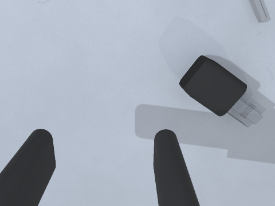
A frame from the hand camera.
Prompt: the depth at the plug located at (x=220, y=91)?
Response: 0.113 meters

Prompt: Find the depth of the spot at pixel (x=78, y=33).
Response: 0.113 meters

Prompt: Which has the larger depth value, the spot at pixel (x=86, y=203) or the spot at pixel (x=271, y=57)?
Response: the spot at pixel (x=86, y=203)

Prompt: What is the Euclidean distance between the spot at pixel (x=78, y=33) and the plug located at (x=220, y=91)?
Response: 0.067 meters

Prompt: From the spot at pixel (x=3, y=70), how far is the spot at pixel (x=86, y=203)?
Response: 0.086 meters

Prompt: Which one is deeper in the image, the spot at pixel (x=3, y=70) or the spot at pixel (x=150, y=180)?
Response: the spot at pixel (x=150, y=180)

